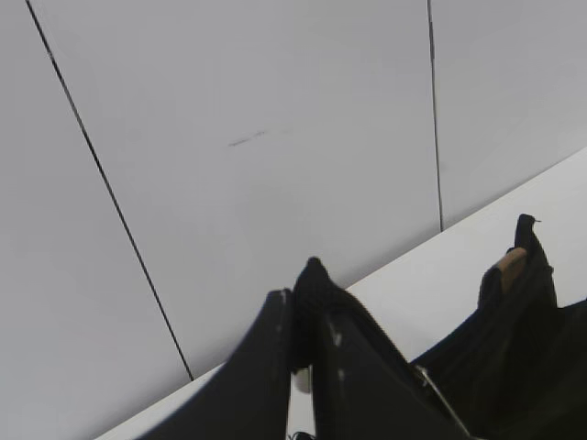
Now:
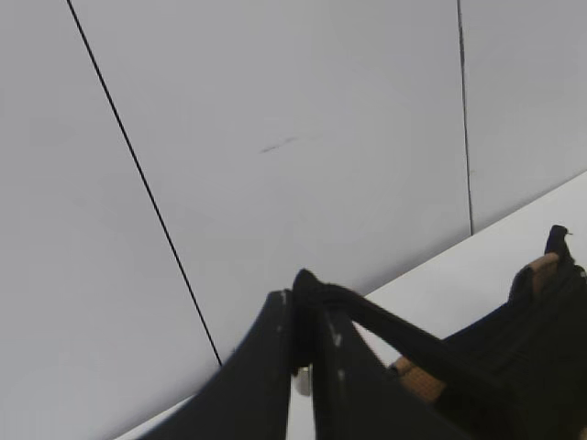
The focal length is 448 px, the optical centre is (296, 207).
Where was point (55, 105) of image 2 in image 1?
[1, 94]
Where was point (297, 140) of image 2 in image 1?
[267, 134]
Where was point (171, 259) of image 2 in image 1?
[134, 261]
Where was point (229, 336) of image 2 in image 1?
[198, 341]
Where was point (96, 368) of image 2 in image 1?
[52, 379]
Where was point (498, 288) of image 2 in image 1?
[469, 283]
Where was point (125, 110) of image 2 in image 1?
[80, 100]
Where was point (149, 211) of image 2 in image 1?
[108, 209]
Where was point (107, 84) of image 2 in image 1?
[60, 72]
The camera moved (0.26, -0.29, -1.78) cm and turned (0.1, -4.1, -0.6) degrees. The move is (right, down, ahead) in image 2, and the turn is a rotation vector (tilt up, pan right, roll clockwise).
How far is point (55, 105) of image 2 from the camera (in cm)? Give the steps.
Match in image 1: (1, 94)
Lens distortion: small
Without the rotation = (1, 94) rotated by (-0.1, 4.1, 0.6) degrees = (46, 97)
Shift in x = 46 − 55 = -9 px, too small to triangulate
Depth ≈ 39.0 cm
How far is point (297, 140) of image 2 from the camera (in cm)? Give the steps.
Match in image 1: (267, 134)
Lens distortion: small
Without the rotation = (267, 134) rotated by (-0.1, 4.1, 0.6) degrees = (300, 135)
Shift in y = 135 − 140 = -5 px, too small to triangulate
Depth ≈ 50.8 cm
